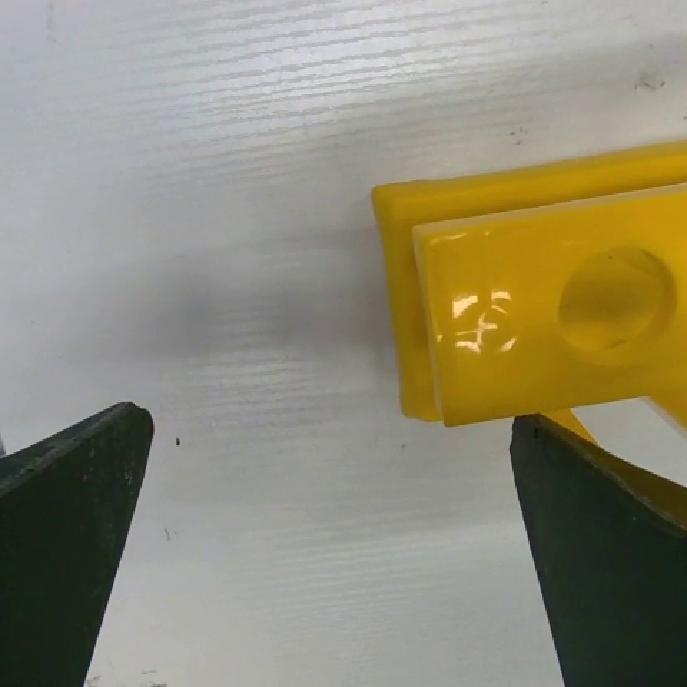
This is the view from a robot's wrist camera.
how far away is the yellow holed rack at (653, 272) from the camera in this shot
A rough figure will do. Write numbers in words.
Eleven centimetres
Would the tool's pointing direction hit within 4 centimetres of the yellow holed rack at (653, 272)?
No
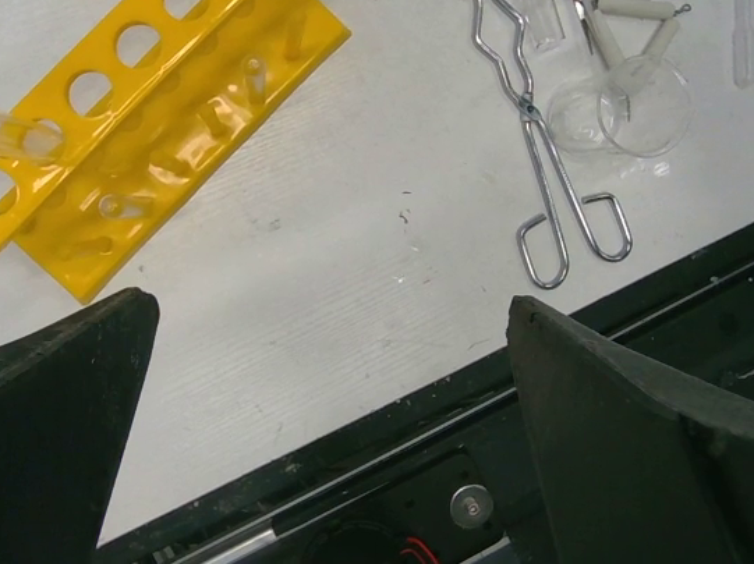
how far away is the yellow holed rack at (186, 105) from the camera in this shot
A rough figure will do. Write numbers in words.
Thirty-six centimetres
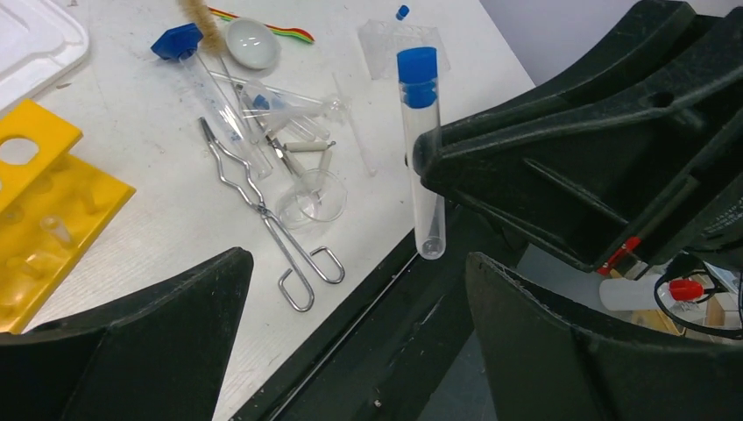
how far away is the blue cap at (176, 43) from the camera in this shot
A rough figure will do. Write numbers in words.
Thirty-eight centimetres
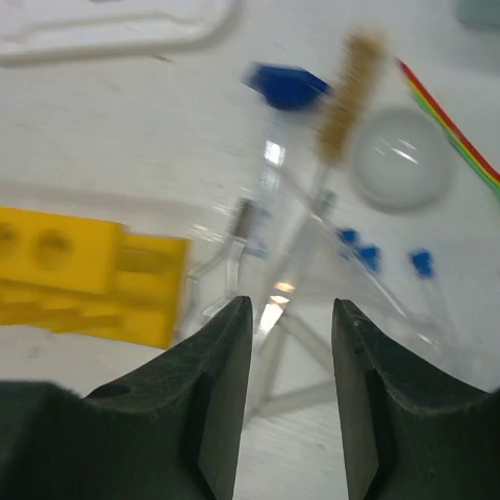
how far away is the yellow holed rack at (53, 271) from the camera in this shot
A rough figure will do. Write numbers in words.
Twenty-four centimetres
